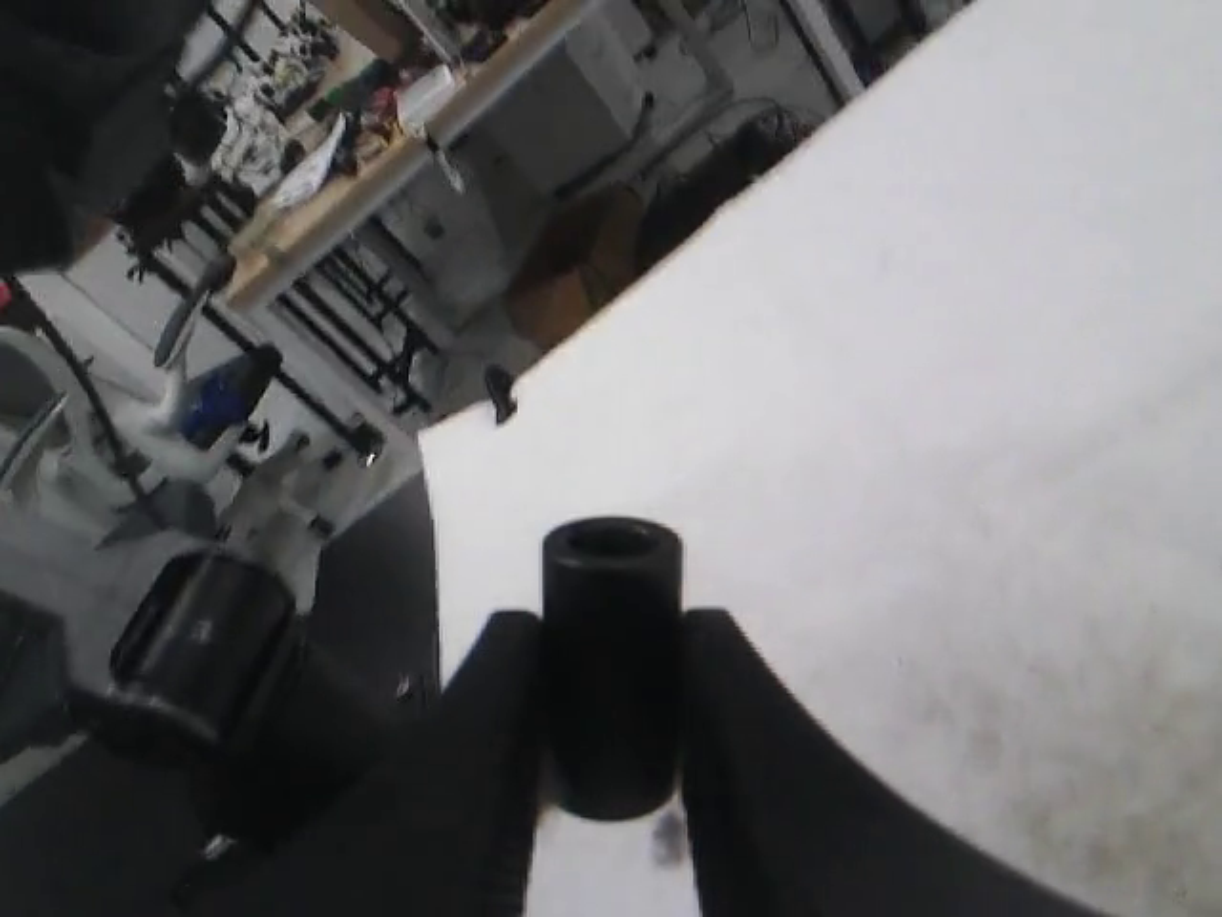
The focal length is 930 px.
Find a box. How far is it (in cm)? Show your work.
Position in the image: (579, 266)
Edge pixels: (511, 320), (642, 208)
Size in the image = sqrt((642 - 511)^2 + (320 - 208)^2) = 172 px
True size: about 40.4 cm
Depth = focal length * true size / size in the image = 930 * 40.4 / 172 = 218.4 cm
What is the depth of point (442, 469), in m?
0.76
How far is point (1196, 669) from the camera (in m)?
0.32
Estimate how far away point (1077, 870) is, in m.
0.30
